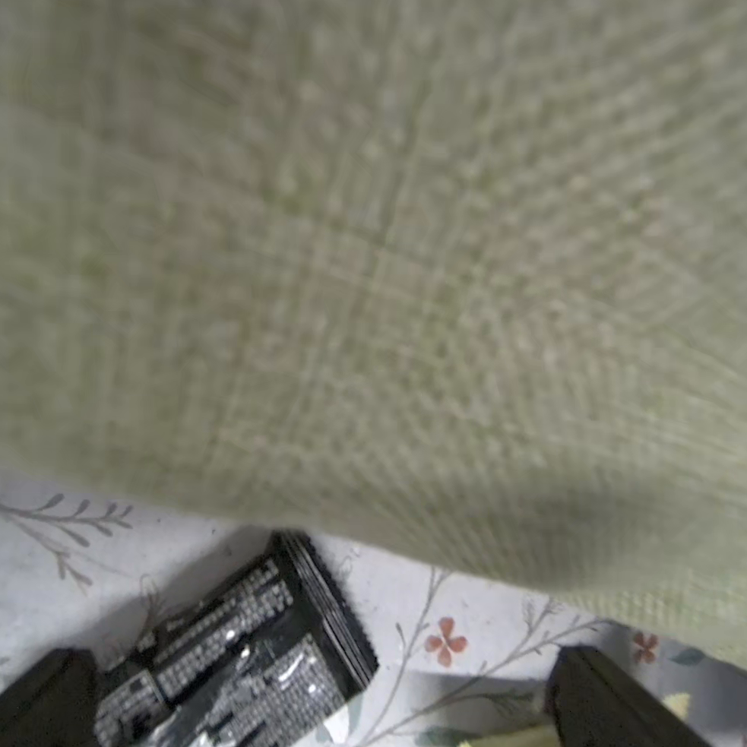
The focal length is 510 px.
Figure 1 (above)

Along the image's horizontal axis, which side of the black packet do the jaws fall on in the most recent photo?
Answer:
right
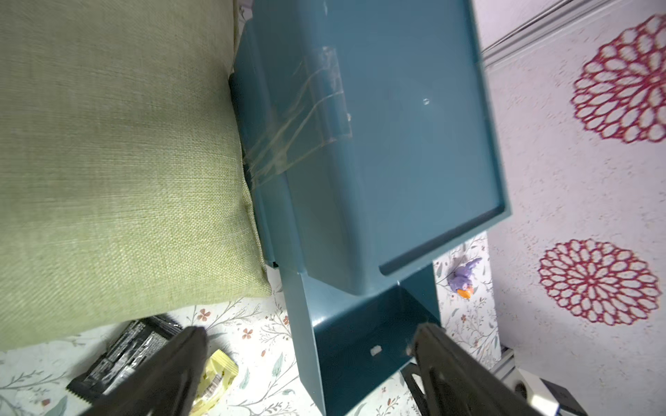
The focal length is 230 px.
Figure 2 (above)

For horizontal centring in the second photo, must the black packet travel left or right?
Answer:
right
